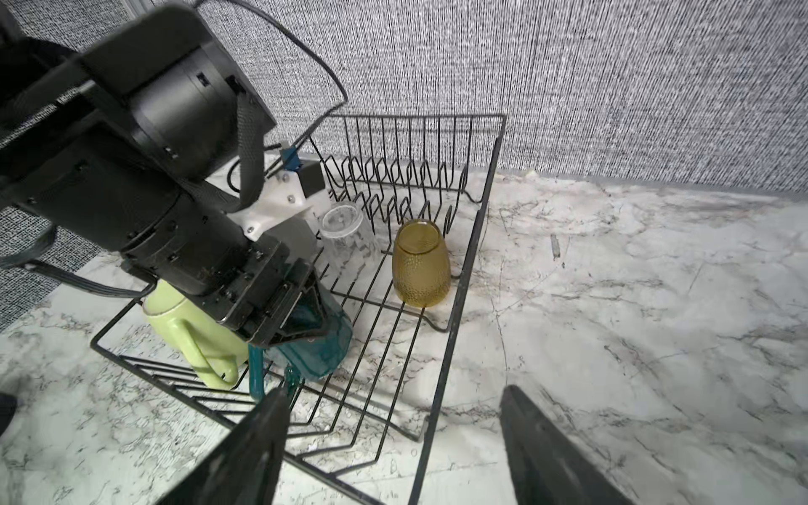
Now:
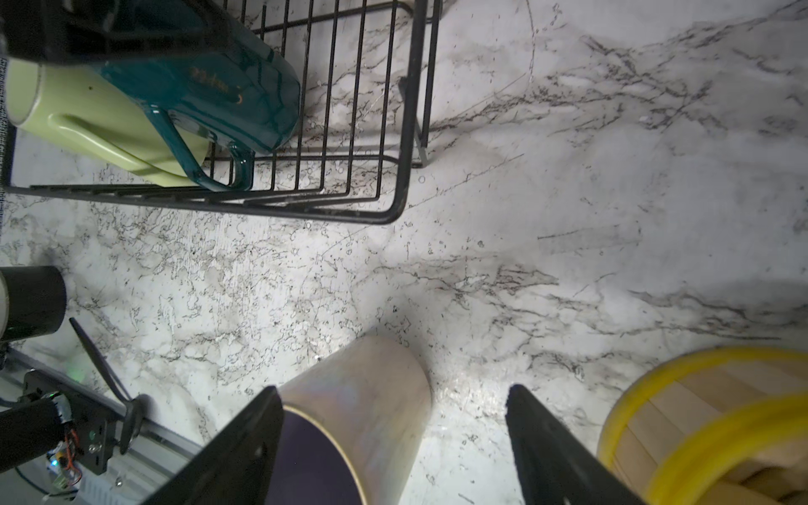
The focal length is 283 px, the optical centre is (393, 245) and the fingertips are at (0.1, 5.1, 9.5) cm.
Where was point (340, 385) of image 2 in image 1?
out of view
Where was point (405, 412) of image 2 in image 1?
out of view
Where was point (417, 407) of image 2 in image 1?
out of view
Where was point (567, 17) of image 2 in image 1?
[527, 367]
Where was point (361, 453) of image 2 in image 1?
out of view
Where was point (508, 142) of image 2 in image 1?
[486, 447]
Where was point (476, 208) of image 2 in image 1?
[455, 501]
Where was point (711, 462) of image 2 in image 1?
out of view
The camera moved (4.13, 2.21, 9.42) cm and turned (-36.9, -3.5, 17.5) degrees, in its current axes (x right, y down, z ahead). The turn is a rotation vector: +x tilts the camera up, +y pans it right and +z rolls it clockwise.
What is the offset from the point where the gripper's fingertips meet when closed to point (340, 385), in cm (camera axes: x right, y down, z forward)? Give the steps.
Same point in image 1: out of view, so can't triangulate
Depth by eye ≈ 15.8 cm
Right of the camera ≈ -3.0 cm
Down from the camera ≈ 7.3 cm
Offset = (right, down, depth) - fingertips = (-3.0, 7.3, 15.8) - (0.1, 5.1, 9.5) = (-3.1, 2.2, 6.3) cm
Between the fingers? no
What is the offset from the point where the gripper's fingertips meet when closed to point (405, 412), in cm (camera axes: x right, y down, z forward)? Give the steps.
Same point in image 1: out of view, so can't triangulate
Depth by eye ≈ 17.6 cm
Right of the camera ≈ 0.7 cm
Down from the camera ≈ 9.7 cm
Offset = (right, down, depth) - fingertips = (0.7, 9.7, 17.6) - (0.1, 5.1, 9.5) = (0.6, 4.6, 8.1) cm
Between the fingers? no
